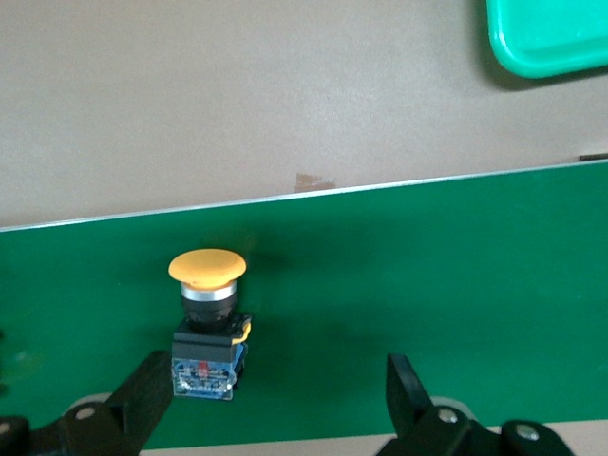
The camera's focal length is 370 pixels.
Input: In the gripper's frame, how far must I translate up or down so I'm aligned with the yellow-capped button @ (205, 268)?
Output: Move the gripper 37 mm up.
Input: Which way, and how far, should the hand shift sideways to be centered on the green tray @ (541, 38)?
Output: Around 170 mm to the right.
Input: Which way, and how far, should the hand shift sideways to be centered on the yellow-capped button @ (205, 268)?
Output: Around 40 mm to the left.
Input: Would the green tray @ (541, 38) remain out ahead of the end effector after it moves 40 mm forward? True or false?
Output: true
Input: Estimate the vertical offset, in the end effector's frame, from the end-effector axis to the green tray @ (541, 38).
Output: Shift 178 mm up to line up.
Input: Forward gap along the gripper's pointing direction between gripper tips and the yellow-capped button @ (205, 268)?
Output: About 27 mm, forward only.
